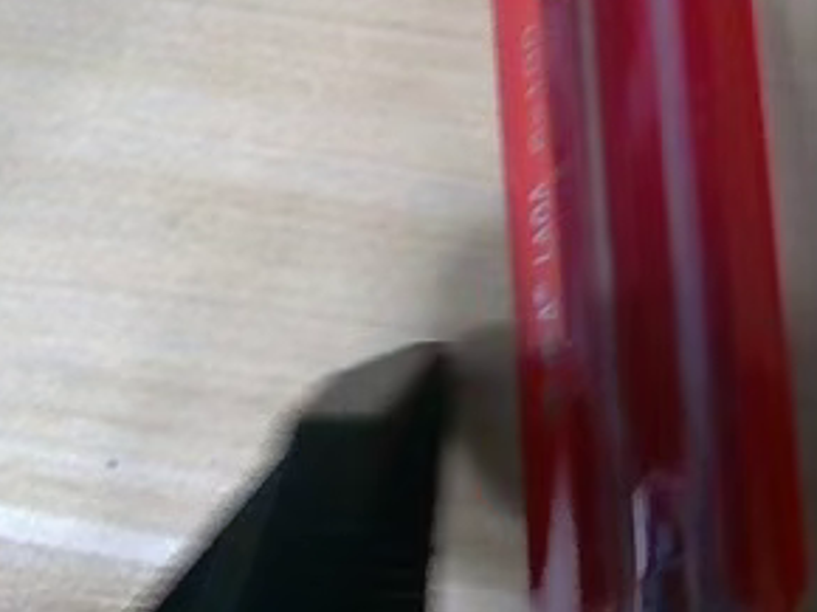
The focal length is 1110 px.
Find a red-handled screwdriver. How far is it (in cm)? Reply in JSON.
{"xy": [655, 331], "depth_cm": 9.4}
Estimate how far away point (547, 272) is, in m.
0.099
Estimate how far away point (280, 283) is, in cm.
10.8
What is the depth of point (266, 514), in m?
0.077
